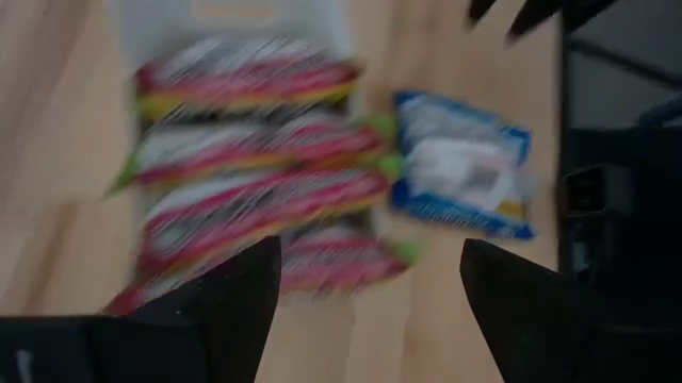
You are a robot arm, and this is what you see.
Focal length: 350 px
After trading the spots of the red-edged Maruchan packet located at 218,213 and the blue packet located at 434,117, which way would the blue packet located at 434,117 have moved in the picture, right or left?
(A) right (B) left
(B) left

If the blue packet located at 434,117 should be pushed away from the red-edged Maruchan packet located at 218,213, do the fingers go on its right or left side in the camera image?
(A) left (B) right
(A) left

With y pointing up, when moving the mouse from the red-edged Maruchan packet located at 218,213 to the blue packet located at 434,117, is the vertical offset positive or negative?
(A) positive (B) negative
(A) positive

If a photographer sorted just the blue packet located at 434,117 and the red-edged Maruchan packet located at 218,213 into near and far layers, would the red-edged Maruchan packet located at 218,213 go in the background or the foreground?
(A) the foreground (B) the background
(A) the foreground

